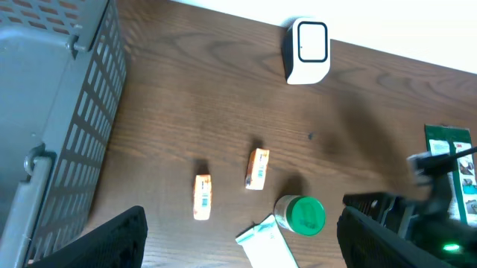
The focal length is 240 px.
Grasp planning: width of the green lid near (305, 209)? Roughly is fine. 7 centimeters
